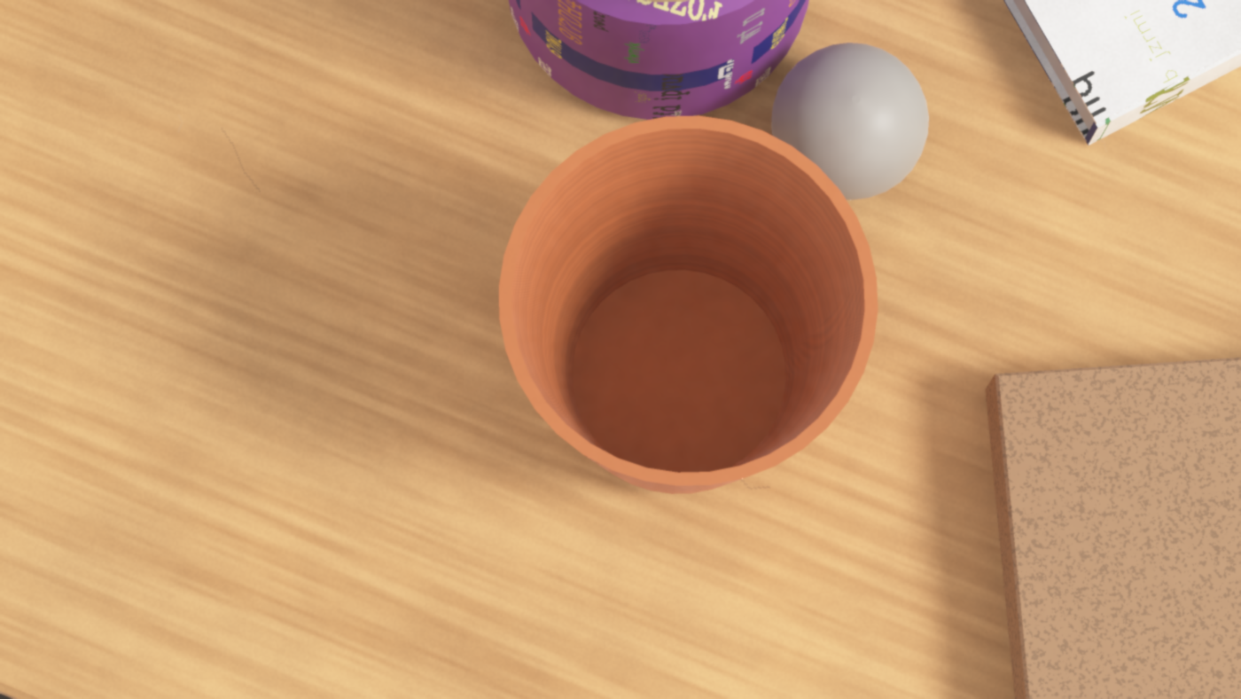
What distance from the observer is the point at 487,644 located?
781 mm

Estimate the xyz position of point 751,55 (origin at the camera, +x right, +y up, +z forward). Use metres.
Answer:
(0.032, 0.073, 0.772)

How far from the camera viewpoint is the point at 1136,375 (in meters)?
0.775

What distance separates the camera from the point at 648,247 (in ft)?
2.559

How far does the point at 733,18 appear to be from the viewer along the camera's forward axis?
73.2 centimetres

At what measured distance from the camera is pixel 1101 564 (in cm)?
76.5

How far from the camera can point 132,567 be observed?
2.574 ft

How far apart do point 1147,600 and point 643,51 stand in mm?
182

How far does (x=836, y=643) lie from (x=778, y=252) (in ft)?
0.332

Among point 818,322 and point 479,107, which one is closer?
point 818,322

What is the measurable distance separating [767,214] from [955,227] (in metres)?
0.077

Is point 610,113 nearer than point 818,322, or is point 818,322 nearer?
point 818,322

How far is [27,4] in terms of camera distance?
815 millimetres

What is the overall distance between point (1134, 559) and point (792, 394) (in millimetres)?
94

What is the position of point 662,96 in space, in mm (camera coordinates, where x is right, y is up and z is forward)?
(11, 64, 783)

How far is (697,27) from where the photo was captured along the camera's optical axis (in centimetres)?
73.1
